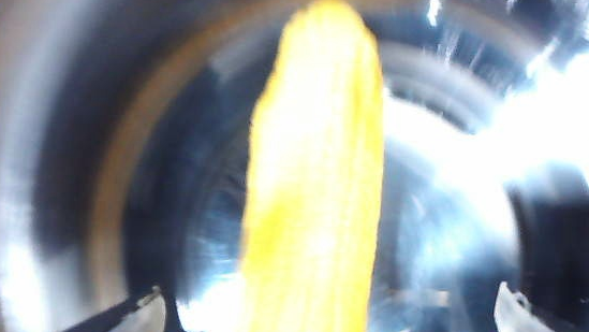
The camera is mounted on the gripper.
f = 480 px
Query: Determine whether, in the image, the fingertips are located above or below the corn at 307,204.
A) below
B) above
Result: A
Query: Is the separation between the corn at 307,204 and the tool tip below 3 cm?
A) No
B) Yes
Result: A
